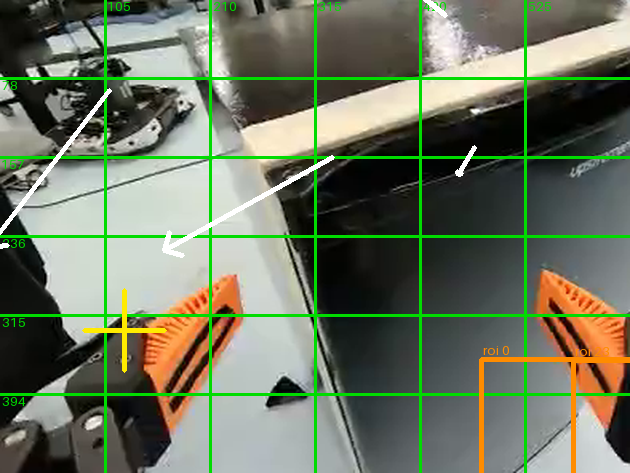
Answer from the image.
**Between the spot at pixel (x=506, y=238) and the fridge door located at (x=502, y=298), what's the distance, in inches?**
2.8 inches

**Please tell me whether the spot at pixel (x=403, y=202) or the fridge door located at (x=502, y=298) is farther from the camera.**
the fridge door located at (x=502, y=298)

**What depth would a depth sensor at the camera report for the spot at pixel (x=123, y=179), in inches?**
72.8 inches

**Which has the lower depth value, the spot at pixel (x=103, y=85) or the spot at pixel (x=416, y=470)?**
the spot at pixel (x=416, y=470)

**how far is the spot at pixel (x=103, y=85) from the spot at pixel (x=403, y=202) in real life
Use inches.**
86.0 inches

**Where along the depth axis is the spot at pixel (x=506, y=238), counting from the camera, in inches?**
10.0 inches

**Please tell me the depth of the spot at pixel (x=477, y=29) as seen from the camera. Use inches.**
12.3 inches

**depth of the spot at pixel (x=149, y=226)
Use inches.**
60.9 inches

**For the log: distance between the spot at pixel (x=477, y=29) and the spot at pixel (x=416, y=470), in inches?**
18.5 inches

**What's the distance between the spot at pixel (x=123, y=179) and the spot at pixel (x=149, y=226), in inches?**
17.1 inches

